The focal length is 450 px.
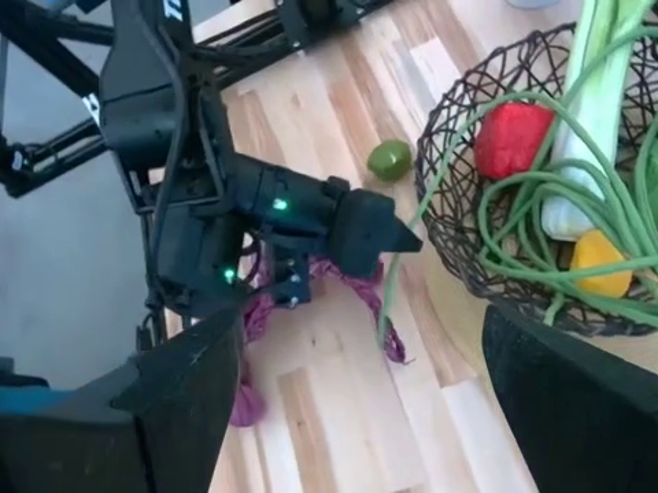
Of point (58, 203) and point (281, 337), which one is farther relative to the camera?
point (58, 203)

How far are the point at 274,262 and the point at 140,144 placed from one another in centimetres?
13.6

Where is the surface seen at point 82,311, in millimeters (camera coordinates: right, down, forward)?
(-1113, 295, 1974)

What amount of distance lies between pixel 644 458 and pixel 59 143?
37.58 inches

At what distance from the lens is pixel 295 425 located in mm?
507

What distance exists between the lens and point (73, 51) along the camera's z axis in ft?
2.190

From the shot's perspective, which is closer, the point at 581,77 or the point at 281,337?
the point at 581,77

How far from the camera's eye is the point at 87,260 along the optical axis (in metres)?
2.078

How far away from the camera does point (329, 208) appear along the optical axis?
354 mm

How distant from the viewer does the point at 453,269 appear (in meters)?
0.422

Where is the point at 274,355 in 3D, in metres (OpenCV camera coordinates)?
(-0.067, 0.134, 0.546)

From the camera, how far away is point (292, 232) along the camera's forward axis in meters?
0.354

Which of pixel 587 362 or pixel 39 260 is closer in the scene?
pixel 587 362

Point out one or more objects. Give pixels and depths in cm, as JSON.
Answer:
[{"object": "lime", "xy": [390, 159], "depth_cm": 54.9}]

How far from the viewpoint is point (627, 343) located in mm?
429

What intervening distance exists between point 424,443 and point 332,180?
29.0 centimetres

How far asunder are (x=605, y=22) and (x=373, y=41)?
33.5 centimetres

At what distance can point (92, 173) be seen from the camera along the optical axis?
7.530ft
